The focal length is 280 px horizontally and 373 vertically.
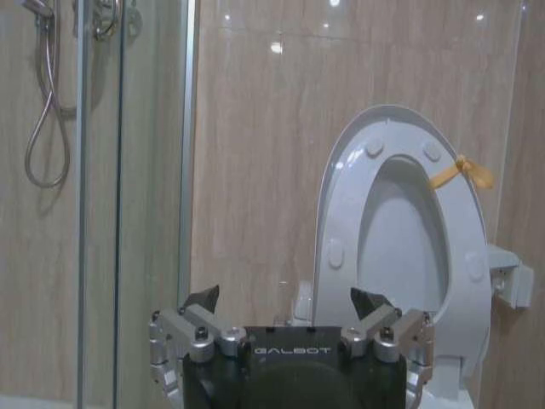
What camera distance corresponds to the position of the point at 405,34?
3.084 ft

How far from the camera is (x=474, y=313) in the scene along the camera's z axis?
0.59 meters

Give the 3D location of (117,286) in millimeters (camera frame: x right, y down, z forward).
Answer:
(-317, 122, 556)

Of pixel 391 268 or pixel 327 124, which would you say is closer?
pixel 391 268

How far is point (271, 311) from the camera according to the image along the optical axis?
999mm

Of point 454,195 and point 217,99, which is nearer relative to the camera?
point 454,195

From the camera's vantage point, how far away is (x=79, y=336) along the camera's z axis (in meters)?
0.49

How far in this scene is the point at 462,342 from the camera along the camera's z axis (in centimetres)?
60.4

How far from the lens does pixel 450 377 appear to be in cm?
62.8

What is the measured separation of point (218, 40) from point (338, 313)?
794 millimetres

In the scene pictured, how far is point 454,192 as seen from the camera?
24.24 inches

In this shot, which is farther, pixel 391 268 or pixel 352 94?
pixel 352 94

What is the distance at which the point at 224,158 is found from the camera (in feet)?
3.28

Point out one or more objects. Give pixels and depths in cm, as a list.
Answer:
- lid (399, 231): 69.0 cm

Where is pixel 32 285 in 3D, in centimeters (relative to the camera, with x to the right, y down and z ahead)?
(-86.8, 21.2, 98.5)

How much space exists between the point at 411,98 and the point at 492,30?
0.31 meters

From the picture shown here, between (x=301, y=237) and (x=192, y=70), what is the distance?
0.58m

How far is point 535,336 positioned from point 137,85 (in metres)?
1.24
